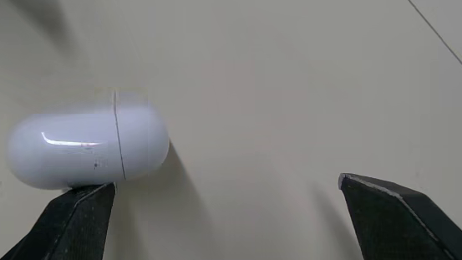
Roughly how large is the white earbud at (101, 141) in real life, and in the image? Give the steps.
Physical span ≈ 4.3 cm
Edges: (9, 166), (164, 125)
Span in pixels = √((164 − 9)² + (166 − 125)²) = 160 px
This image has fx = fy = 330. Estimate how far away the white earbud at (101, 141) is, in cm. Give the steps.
Depth = focal length × physical span / span in pixels = 330 × 4.3 / 160 = 8.9 cm
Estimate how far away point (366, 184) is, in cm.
8.9
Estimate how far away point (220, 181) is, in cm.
12.3
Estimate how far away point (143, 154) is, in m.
0.091
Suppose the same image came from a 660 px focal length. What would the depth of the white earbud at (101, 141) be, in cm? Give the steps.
Depth = focal length × physical span / span in pixels = 660 × 4.3 / 160 = 17.7 cm
